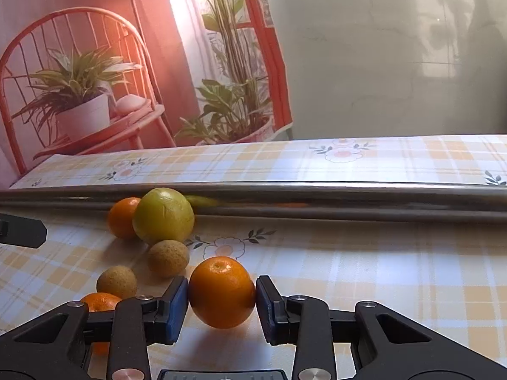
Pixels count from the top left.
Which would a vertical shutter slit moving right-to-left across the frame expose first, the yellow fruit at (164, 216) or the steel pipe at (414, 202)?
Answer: the steel pipe
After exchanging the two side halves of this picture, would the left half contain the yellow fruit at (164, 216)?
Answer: no
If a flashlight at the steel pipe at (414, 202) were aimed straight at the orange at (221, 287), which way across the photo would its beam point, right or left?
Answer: left
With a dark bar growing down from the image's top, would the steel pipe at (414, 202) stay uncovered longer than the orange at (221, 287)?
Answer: no
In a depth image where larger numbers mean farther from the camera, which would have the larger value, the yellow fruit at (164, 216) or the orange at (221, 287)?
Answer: the yellow fruit
